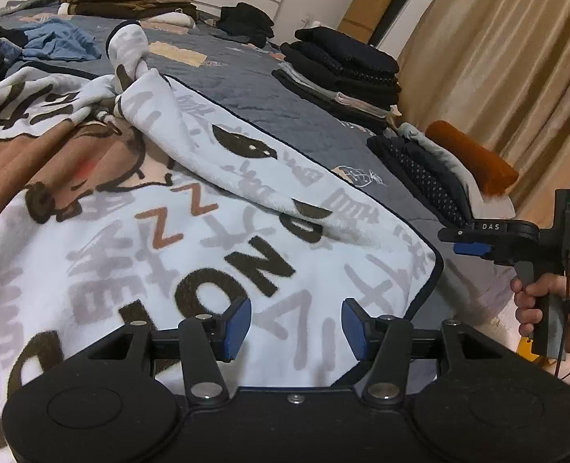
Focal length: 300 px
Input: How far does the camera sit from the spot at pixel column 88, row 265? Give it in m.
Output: 0.170 meters.
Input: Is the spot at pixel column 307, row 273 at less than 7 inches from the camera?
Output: No.
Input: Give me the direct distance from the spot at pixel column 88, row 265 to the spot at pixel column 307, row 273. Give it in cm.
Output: 18.2 centimeters.
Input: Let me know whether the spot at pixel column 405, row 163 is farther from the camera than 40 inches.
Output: No.
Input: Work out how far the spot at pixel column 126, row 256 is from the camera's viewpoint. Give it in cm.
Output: 19.2 centimeters.
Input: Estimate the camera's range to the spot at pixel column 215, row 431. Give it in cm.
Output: 4.8 centimeters.
